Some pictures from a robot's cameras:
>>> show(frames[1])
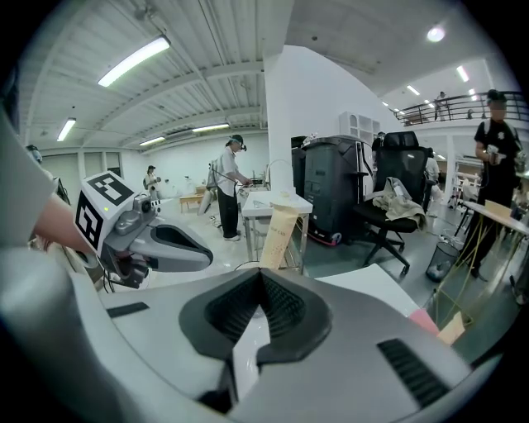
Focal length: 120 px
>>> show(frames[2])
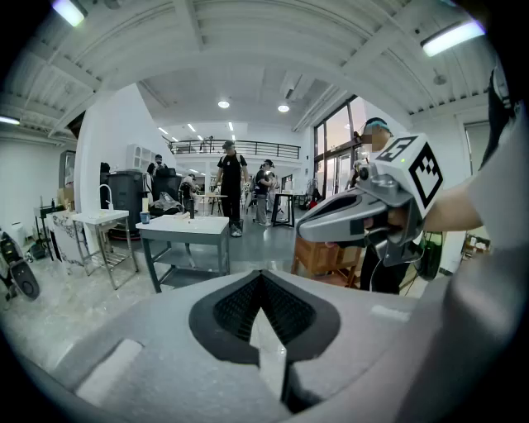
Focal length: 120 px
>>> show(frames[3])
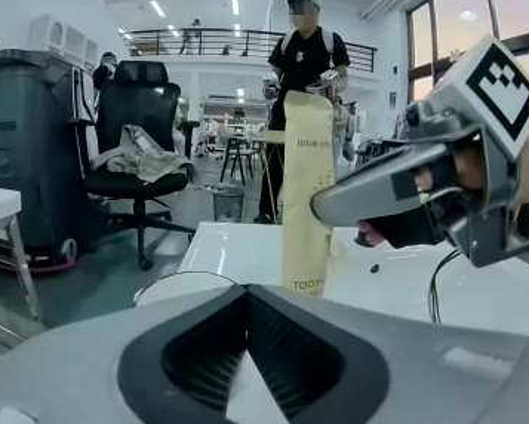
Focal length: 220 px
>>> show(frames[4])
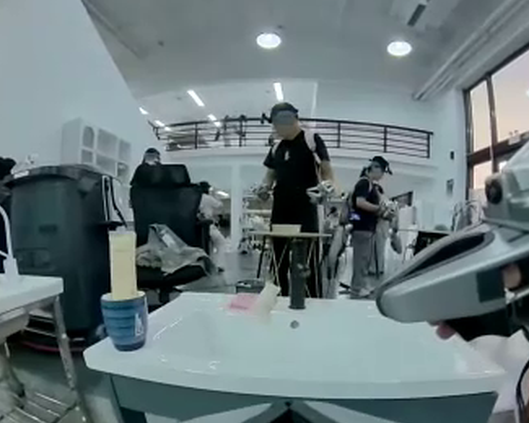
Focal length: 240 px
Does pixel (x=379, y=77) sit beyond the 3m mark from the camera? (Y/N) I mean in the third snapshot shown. Y
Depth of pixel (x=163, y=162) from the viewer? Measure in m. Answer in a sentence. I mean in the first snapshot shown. The depth is 4.20m.
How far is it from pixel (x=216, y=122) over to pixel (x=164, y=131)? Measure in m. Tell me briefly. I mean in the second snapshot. 3.33m
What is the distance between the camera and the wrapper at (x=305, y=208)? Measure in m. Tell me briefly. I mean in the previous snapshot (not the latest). About 0.18m from the camera.
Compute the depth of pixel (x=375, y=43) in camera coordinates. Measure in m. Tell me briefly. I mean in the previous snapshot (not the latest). 5.13m or so.
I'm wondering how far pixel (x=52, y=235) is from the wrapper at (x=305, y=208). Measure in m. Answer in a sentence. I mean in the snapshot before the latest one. They're about 1.18m apart.
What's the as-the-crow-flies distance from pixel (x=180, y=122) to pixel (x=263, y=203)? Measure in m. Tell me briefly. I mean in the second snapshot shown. Just about 6.62m.
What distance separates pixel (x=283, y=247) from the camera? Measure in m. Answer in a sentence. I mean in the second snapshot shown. It's roughly 1.95m from the lens.
